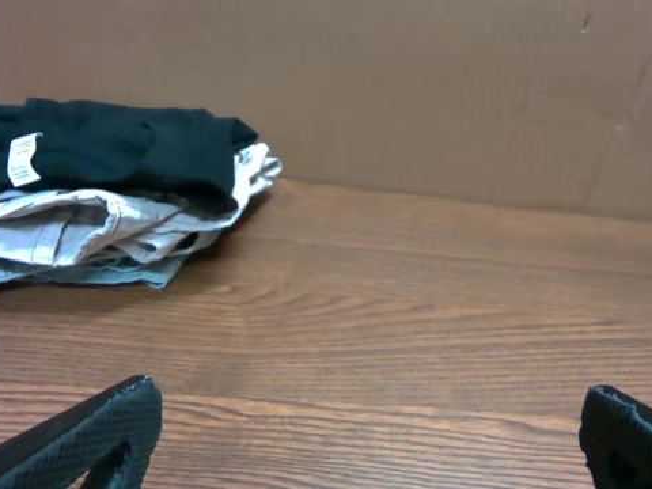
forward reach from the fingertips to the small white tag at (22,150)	23 centimeters.
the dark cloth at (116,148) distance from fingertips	29 centimeters.
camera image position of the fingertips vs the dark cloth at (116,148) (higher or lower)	Lower.
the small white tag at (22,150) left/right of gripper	Left.
